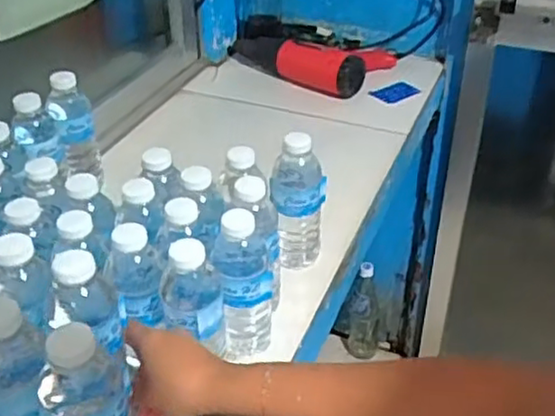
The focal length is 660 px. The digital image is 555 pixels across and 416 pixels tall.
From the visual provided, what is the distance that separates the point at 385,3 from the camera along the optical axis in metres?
1.241

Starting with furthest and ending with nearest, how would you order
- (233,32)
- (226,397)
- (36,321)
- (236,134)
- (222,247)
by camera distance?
(233,32)
(236,134)
(222,247)
(36,321)
(226,397)

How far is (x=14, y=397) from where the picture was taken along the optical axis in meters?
0.493

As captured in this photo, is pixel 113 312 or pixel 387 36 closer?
pixel 113 312

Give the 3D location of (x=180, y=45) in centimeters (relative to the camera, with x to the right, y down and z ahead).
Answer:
(-17.7, -29.6, 121.6)

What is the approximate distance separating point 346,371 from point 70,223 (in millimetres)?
296

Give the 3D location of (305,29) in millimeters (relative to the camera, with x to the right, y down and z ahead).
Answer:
(57, -361, 1341)

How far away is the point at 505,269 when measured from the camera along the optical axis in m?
2.161

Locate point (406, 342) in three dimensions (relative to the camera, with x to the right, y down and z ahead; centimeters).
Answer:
(33.2, 34.6, 170.1)

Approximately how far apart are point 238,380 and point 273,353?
0.214 m

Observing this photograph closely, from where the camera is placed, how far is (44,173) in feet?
2.280

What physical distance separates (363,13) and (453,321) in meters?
1.167

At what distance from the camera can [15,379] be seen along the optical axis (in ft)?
1.614

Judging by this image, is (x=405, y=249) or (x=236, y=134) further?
(x=405, y=249)

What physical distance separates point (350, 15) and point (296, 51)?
0.239 m

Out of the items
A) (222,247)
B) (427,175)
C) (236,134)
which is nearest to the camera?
(222,247)

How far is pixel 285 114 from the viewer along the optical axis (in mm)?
1113

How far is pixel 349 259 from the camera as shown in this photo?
2.813ft

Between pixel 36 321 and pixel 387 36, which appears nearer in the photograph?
pixel 36 321

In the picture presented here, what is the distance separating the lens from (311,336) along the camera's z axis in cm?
74.2

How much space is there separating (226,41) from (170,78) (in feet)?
0.423

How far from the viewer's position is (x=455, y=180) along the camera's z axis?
1528mm

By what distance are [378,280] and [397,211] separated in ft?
0.679
